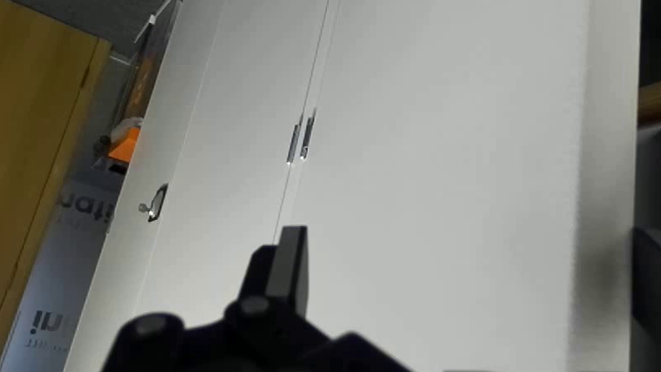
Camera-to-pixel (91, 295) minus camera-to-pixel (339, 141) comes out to 1.1 m.
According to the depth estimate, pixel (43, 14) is 2.8 m from the camera.
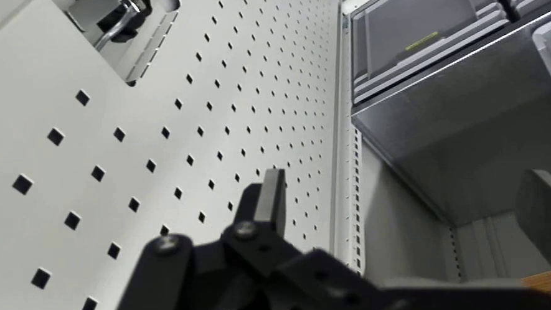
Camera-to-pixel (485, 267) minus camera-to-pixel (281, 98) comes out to 0.5 m.
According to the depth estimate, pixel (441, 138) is 1.1 m from the camera.
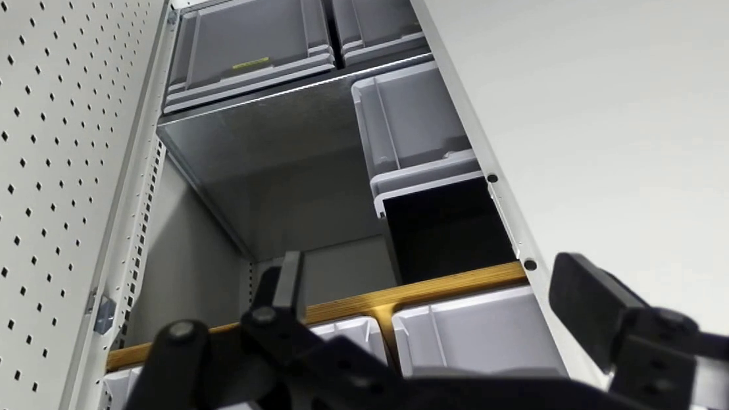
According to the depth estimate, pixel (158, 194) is 0.9 m from the camera.
